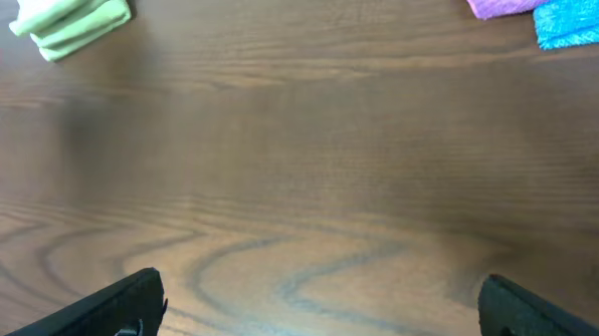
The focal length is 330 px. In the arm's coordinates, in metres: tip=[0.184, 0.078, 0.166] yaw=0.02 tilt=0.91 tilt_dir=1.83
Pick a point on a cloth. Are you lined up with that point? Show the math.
Cloth: at (588, 21)
Going straight down, the gripper lands at: (387, 321)
Error right in the image ≈ 0.191 m
Error up in the image ≈ 0.233 m
Image right, in the arm's axes = (cos(yaw), sin(yaw)) = (cos(0.02), sin(0.02)) = (1.000, 0.020)
Image up, in the arm's axes = (-sin(yaw), cos(yaw)) = (-0.020, 1.000)
Move = error right · image right + error up · image up = 0.191 · (1.000, 0.020) + 0.233 · (-0.020, 1.000) = (0.186, 0.237) m
Goal = tip + move = (0.184, 0.078) + (0.186, 0.237) = (0.370, 0.315) m
Distance to move = √(0.186² + 0.237²) = 0.301 m
Lined up (within 0.02 m)? 0.301 ≥ 0.02, so no
